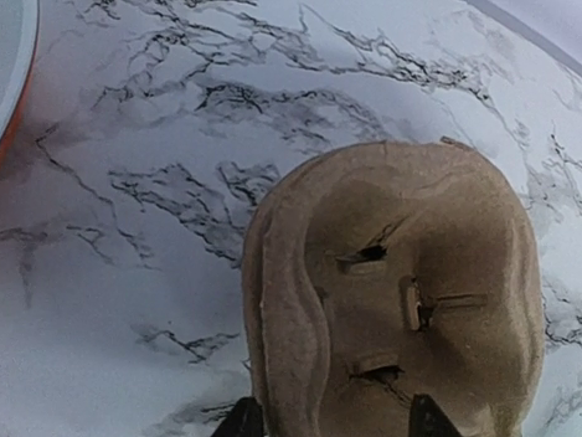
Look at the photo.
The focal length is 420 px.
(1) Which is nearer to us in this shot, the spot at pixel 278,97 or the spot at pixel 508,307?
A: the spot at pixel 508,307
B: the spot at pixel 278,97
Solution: A
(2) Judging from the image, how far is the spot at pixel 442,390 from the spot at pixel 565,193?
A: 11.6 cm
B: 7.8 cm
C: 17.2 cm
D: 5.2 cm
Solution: C
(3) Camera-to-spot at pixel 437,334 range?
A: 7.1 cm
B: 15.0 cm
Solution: B
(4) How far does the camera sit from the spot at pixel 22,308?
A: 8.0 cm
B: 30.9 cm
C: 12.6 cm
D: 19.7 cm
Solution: C
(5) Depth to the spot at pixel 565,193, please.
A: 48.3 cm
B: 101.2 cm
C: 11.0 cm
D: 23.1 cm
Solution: D
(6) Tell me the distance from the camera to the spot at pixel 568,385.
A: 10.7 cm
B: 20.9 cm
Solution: B
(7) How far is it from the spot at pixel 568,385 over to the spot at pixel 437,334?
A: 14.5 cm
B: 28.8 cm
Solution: A
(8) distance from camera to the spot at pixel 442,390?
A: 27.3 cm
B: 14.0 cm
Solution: B
